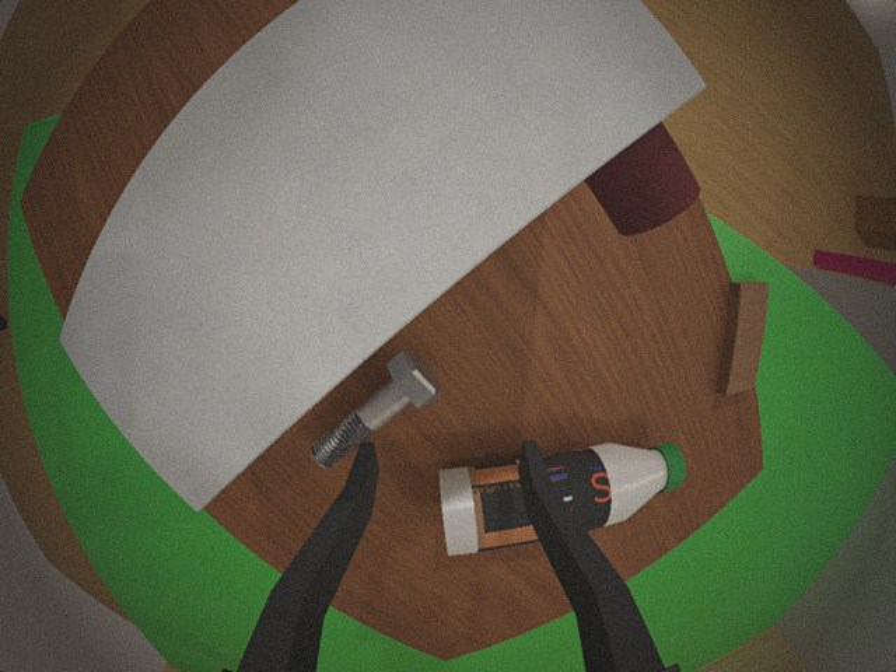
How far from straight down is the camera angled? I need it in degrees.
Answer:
16
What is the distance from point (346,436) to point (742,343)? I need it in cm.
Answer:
25
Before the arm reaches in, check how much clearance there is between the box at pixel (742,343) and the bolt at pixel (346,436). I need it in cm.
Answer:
19
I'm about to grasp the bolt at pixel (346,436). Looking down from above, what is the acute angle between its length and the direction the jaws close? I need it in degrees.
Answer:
40
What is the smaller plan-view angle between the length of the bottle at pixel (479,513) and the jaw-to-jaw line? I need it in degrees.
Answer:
4
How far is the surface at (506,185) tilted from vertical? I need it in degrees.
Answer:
90
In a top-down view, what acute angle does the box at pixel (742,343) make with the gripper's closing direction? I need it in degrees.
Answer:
86
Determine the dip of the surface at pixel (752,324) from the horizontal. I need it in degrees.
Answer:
0
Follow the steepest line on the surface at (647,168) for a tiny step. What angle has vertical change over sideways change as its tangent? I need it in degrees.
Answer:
23
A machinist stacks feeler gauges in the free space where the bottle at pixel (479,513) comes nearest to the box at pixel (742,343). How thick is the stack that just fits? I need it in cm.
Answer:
6
